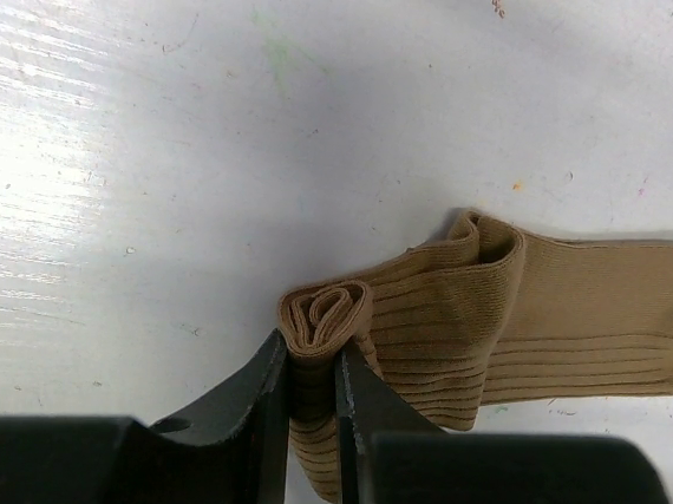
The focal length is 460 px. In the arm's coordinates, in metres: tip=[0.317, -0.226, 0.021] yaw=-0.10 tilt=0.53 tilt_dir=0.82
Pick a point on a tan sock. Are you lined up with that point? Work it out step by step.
Tan sock: at (495, 313)
Spot straight below the gripper: (316, 341)
Gap right in the image ≈ 0.062 m
Gap up in the image ≈ 0.003 m
Image right, in the arm's axes = (cos(yaw), sin(yaw)) = (cos(-0.10), sin(-0.10)) = (0.995, -0.100)
Image up, in the arm's axes = (-sin(yaw), cos(yaw)) = (0.100, 0.995)
Move = gap right × image right + gap up × image up = 0.062 × (0.995, -0.100) + 0.003 × (0.100, 0.995) = (0.062, -0.003) m
New position = tip + move = (0.317, -0.226) + (0.062, -0.003) = (0.379, -0.229) m
Distance to move = √(0.062² + (-0.003)²) = 0.062 m
Lined up (within 0.02 m)? 0.062 ≥ 0.02, so no
